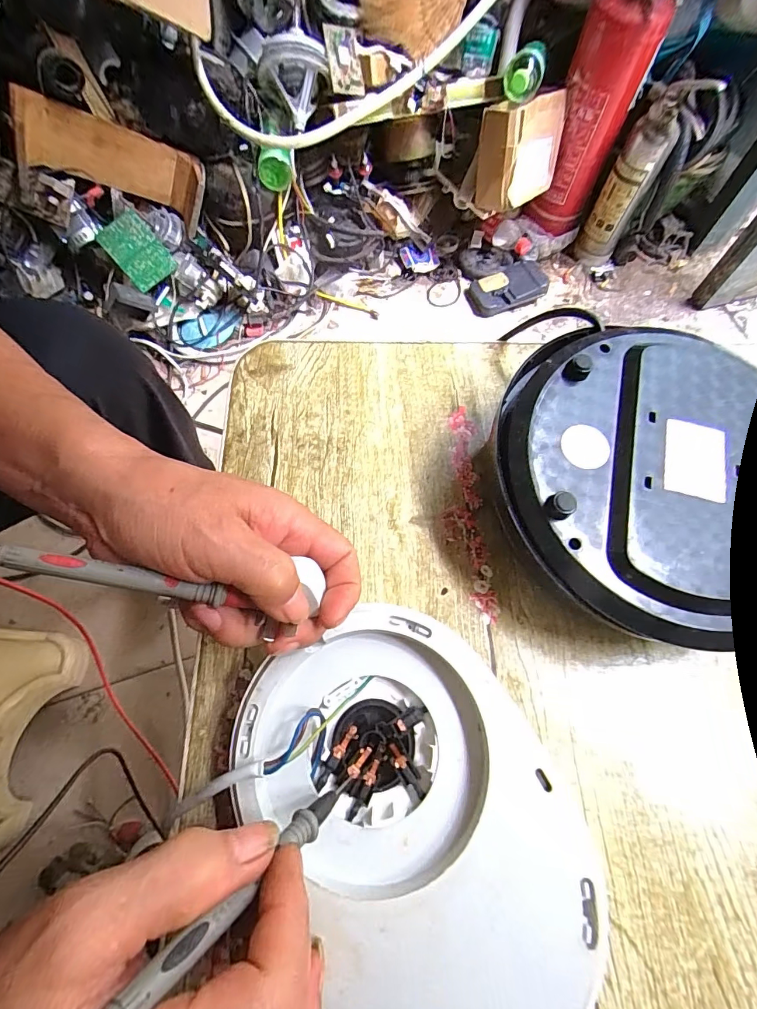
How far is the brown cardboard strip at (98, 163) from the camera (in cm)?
81.3
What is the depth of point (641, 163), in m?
0.904
